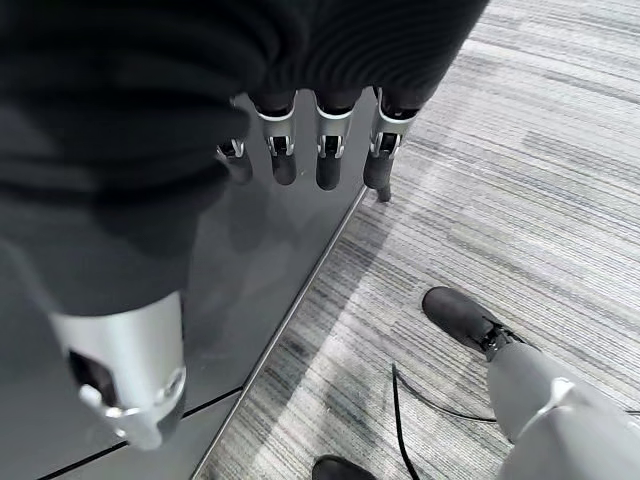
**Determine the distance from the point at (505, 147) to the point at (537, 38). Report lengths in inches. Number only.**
9.2

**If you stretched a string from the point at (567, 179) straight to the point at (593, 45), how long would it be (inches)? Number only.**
10.5

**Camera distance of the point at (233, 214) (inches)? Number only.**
8.0

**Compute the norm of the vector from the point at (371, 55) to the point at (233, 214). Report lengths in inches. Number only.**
6.1

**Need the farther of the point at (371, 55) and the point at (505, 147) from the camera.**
point at (505, 147)

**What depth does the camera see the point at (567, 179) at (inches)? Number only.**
21.1

